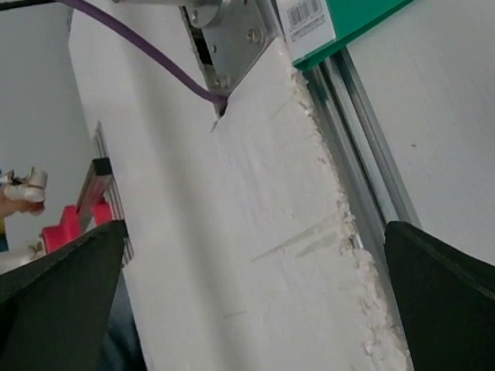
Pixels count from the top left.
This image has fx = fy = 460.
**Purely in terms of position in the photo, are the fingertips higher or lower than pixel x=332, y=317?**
higher

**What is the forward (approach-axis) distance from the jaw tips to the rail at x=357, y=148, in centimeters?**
about 9.7 centimeters

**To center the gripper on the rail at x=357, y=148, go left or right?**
right

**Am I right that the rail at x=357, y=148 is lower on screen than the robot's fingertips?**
no

